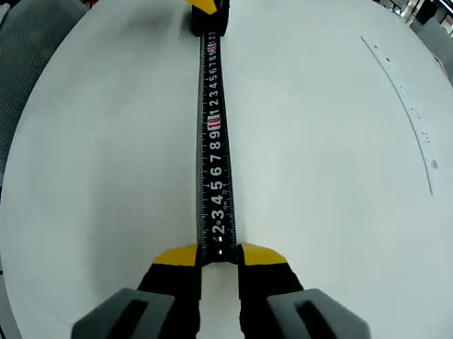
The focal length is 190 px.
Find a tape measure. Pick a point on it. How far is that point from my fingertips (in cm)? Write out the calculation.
Where the fingertips would meet: at (227, 242), depth ≈ 12.5 cm
Tape measure: at (215, 210), depth ≈ 12.3 cm
Ahead = object depth - fingertip depth = 12.3 - 12.5 = -0.2 cm
Right of the fingertips ≈ -0.8 cm
Down from the fingertips ≈ -2.4 cm
Distance = √(ahead² + right² + down²) = √((-0.2)² + (-0.8)² + (-2.4)²) = 2.5 cm
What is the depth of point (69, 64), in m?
0.203
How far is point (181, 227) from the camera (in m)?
0.133
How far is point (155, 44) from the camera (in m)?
0.208
